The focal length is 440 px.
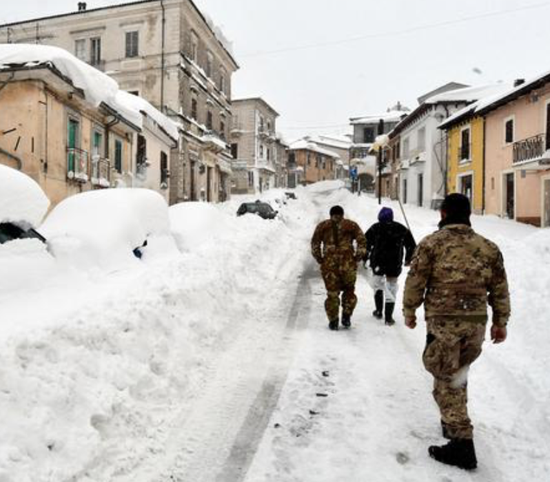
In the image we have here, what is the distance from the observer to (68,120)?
1462cm

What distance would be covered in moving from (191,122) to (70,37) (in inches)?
361

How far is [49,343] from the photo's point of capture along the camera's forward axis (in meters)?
3.46

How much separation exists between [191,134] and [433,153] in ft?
50.3

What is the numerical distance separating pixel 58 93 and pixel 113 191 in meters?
7.60

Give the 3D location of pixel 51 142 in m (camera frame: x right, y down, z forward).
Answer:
(-6.97, -3.06, 13.67)

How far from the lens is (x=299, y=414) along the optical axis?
3.64 m

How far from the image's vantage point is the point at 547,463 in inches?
117

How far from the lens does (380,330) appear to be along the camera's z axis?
609 centimetres

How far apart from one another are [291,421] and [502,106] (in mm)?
21135

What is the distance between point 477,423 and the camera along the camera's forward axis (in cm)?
354

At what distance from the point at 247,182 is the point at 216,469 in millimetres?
41849

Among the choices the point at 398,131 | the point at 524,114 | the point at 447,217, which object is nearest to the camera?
the point at 447,217

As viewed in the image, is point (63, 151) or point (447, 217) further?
point (63, 151)

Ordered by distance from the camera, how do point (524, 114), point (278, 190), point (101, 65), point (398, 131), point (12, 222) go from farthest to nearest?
point (278, 190) → point (398, 131) → point (101, 65) → point (524, 114) → point (12, 222)

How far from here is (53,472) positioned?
102 inches

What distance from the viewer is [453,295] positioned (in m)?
3.13

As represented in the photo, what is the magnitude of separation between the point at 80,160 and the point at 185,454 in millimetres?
14190

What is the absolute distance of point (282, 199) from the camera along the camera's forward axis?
3475cm

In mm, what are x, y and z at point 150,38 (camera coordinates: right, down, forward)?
(-7203, -11713, 25406)

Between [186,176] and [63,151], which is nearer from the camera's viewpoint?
[63,151]

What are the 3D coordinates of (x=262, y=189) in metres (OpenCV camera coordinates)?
(-1.35, -5.50, 46.38)

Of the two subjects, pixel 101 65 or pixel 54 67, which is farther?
pixel 101 65
